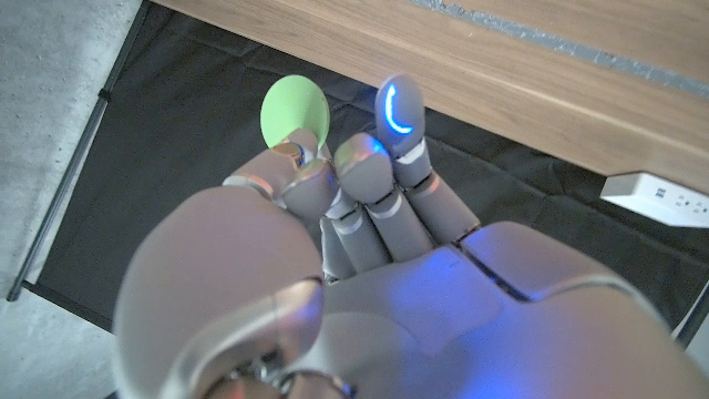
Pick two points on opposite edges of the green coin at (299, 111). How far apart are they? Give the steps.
True size ~ 3.8 cm
Edges: (260, 110), (329, 112)
Apparent size = sqrt((329 - 260)**2 + (112 - 110)**2) = 69 px
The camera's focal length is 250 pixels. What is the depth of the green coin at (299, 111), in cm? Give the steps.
Depth = focal length * true size / apparent size = 250 * 3.8 / 69 = 13.8 cm
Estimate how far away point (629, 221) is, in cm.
57.8
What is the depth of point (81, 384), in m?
1.088
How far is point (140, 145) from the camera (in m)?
0.647
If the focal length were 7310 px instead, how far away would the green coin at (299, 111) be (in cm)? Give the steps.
Depth = focal length * true size / apparent size = 7310 * 3.8 / 69 = 402.6 cm
